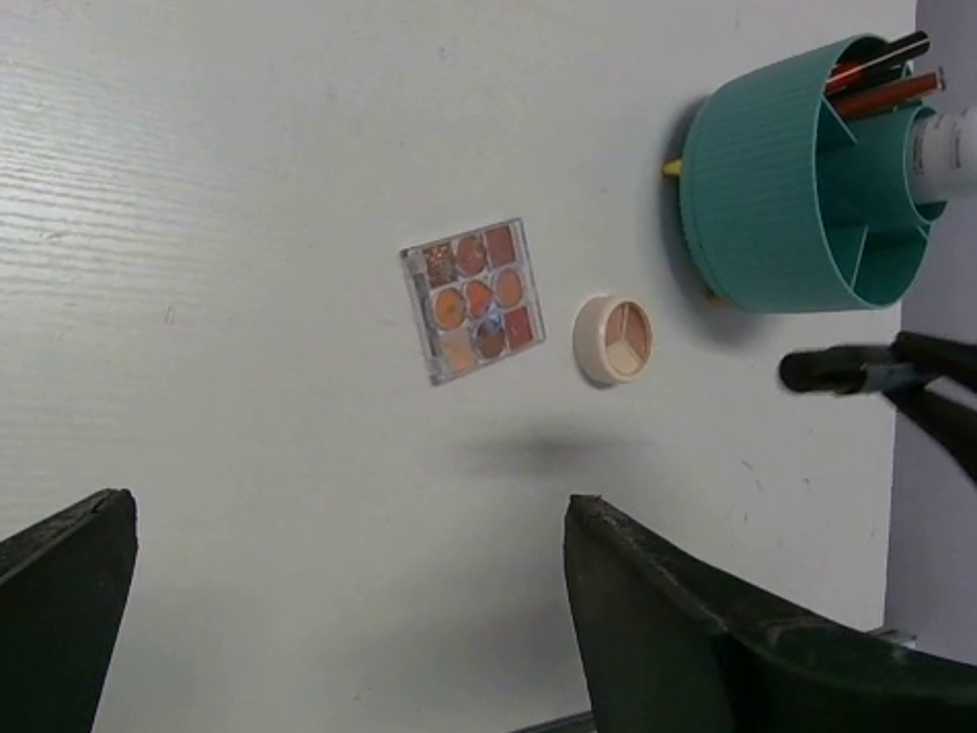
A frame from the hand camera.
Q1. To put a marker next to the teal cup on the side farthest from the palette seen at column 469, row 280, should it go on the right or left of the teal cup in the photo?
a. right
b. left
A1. a

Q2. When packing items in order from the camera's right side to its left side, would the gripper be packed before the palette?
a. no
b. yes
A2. a

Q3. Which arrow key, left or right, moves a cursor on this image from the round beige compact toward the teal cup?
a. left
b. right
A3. b

